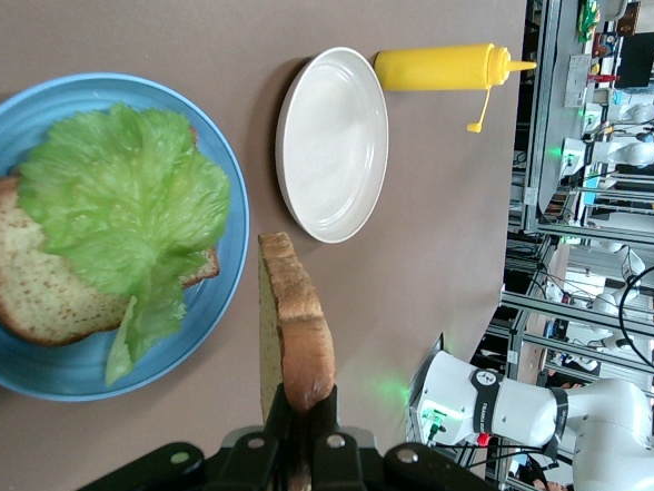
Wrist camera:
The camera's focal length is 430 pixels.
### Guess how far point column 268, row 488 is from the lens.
0.106 metres

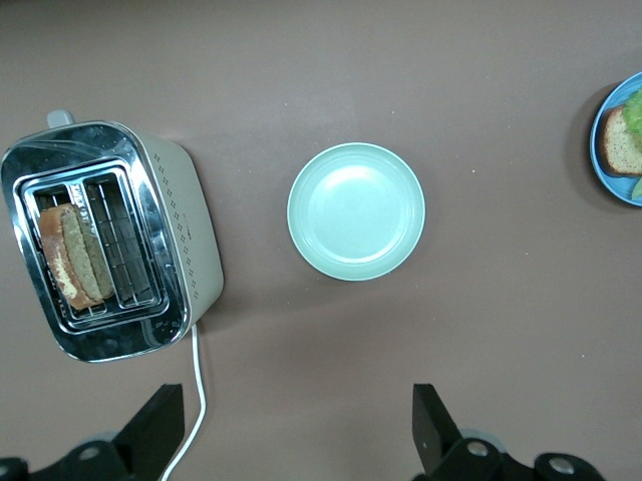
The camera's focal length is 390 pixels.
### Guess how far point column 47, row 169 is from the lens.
0.384 metres

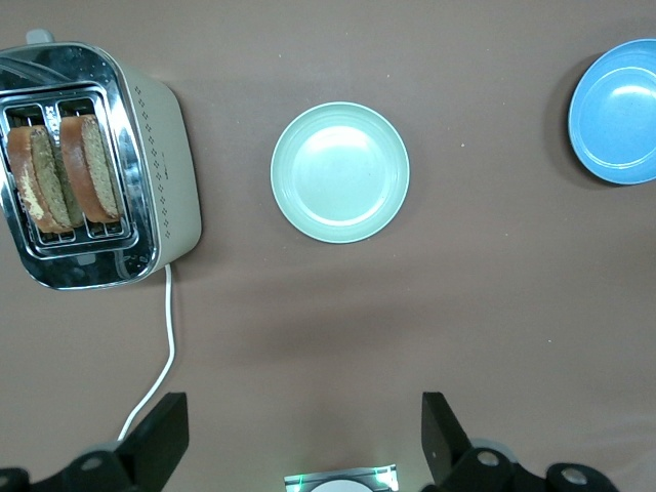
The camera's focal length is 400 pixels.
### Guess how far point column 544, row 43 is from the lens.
0.563 metres

